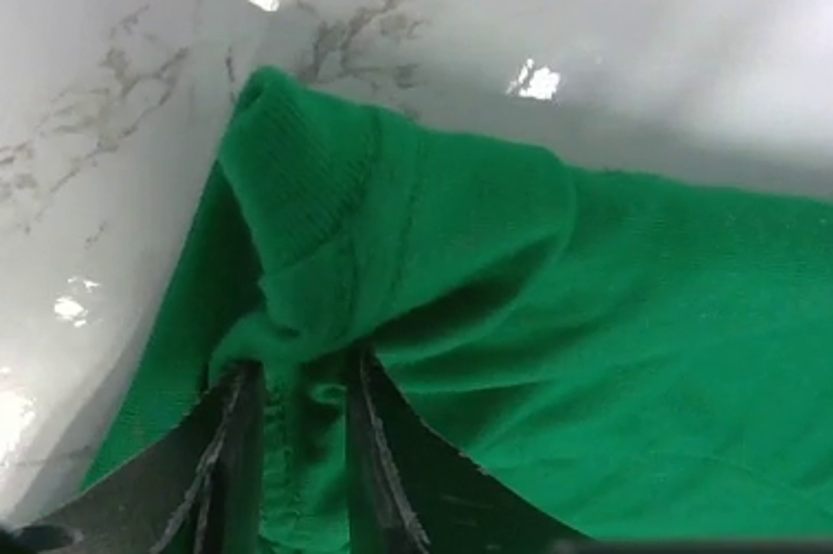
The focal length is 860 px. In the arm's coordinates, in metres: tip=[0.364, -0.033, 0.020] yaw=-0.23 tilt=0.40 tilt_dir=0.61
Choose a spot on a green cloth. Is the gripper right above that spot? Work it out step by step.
Green cloth: pixel (671, 359)
Going straight down, the gripper lands at: (299, 377)
Gap right in the picture ≈ 0.080 m
Gap up in the picture ≈ -0.015 m, ignoring height (the point only appears above the landing spot because of the viewpoint)
Picture right, in the arm's axes = (cos(yaw), sin(yaw)) = (cos(-0.23), sin(-0.23)) = (0.974, -0.228)
Picture up, in the arm's axes = (-sin(yaw), cos(yaw)) = (0.228, 0.974)
Move = gap right · picture right + gap up · picture up = 0.080 · (0.974, -0.228) + (-0.015) · (0.228, 0.974) = (0.074, -0.033) m
Goal = tip + move = (0.364, -0.033) + (0.074, -0.033) = (0.438, -0.066) m
Length of the move = √(0.074² + (-0.033)²) = 0.081 m
Lined up (within 0.02 m)? 0.081 ≥ 0.02, so no
